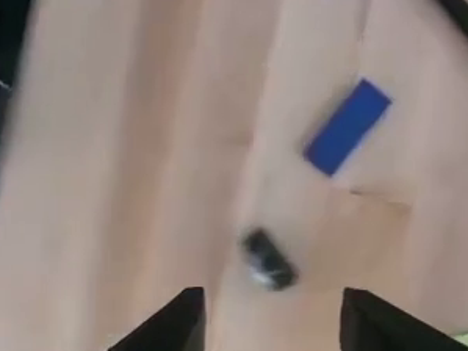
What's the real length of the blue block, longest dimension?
5.1cm
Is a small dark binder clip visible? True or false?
True
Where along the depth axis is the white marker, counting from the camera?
Not found
